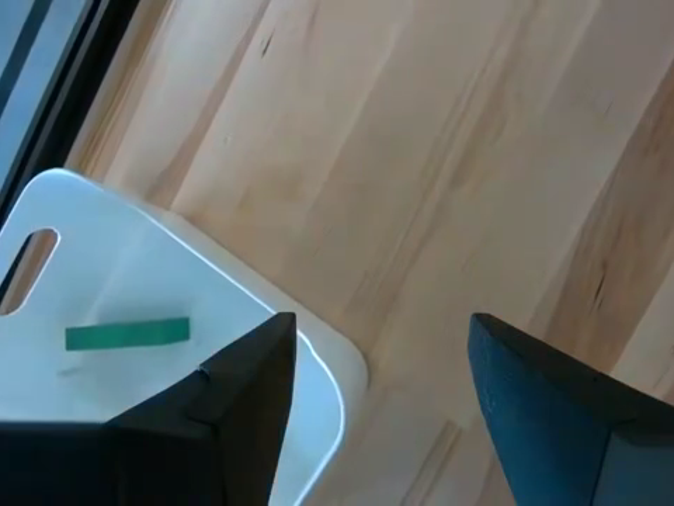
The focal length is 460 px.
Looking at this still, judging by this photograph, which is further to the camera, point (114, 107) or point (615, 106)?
point (114, 107)

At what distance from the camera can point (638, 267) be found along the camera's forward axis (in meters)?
0.217

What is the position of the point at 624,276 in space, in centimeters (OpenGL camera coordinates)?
(14.1, -1.1, -21.8)

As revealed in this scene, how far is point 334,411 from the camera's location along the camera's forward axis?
25.5 centimetres

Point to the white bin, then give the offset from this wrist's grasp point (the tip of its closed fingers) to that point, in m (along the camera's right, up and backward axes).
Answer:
[66, 353], offset (-0.182, -0.043, -0.177)

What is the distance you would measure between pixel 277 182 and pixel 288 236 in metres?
0.034

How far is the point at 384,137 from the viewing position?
0.259 metres

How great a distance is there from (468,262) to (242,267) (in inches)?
5.01

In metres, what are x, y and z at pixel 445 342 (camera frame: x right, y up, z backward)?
(0.058, -0.048, -0.241)

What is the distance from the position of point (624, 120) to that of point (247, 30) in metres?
0.224

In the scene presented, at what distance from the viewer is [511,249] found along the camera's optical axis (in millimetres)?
235

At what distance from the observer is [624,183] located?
8.71 inches

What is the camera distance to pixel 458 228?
243 millimetres

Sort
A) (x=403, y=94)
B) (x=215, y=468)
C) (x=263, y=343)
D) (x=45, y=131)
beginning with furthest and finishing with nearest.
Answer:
(x=45, y=131)
(x=403, y=94)
(x=263, y=343)
(x=215, y=468)

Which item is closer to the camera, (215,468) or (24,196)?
(215,468)

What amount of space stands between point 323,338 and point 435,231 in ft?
0.273

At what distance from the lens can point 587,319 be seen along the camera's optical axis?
22.2 cm

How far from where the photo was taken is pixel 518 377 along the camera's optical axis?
0.269ft
